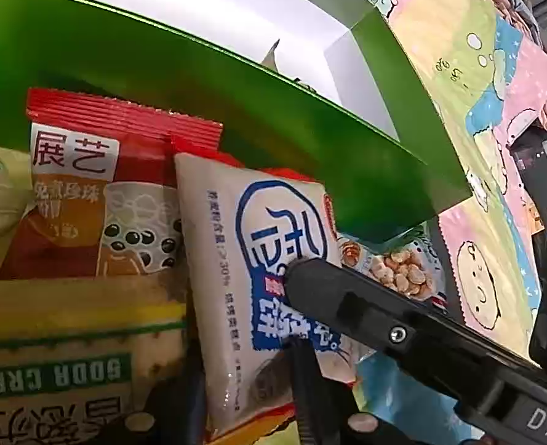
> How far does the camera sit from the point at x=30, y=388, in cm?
7.2 cm
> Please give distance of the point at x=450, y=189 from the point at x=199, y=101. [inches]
5.2 in
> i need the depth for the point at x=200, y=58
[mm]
100 mm
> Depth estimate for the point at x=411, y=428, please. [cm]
17.9 cm
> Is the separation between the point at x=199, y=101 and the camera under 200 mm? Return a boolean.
True
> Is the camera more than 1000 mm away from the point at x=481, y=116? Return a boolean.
False
